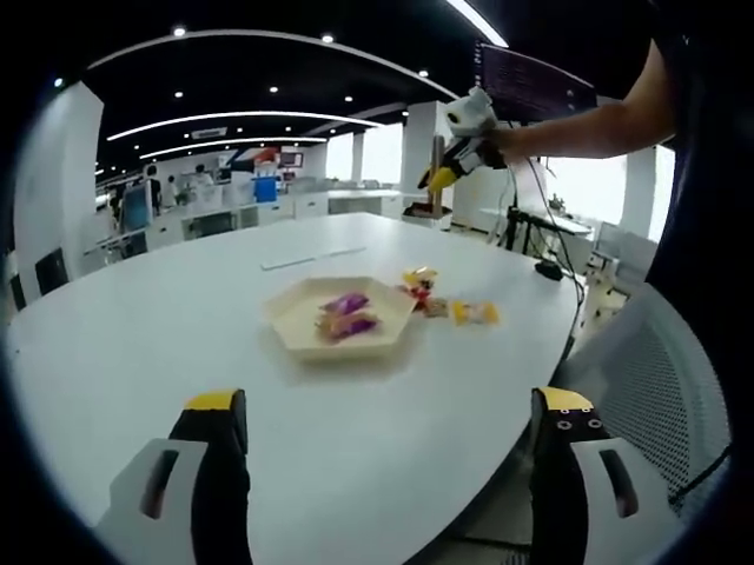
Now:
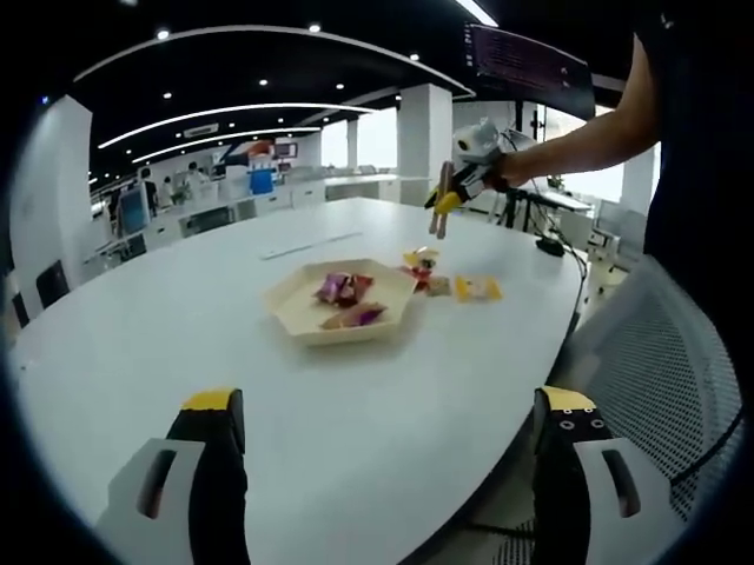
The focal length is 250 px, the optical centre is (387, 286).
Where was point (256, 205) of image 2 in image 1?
[259, 213]
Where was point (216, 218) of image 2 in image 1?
[218, 223]
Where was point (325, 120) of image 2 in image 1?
[332, 132]
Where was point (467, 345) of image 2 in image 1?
[462, 367]
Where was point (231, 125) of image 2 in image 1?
[239, 130]
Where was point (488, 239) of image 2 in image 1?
[487, 260]
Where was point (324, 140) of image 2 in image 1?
[330, 152]
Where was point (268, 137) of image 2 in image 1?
[274, 144]
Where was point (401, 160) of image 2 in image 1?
[404, 176]
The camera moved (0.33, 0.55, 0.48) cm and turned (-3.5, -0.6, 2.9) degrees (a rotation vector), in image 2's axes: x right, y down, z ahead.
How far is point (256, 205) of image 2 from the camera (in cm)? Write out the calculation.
Match in image 1: (259, 213)
Lens distortion: too large to triangulate
Estimated depth ≈ 211.2 cm
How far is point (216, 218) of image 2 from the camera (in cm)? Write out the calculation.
Match in image 1: (218, 223)
Lens distortion: too large to triangulate
Estimated depth ≈ 254.5 cm
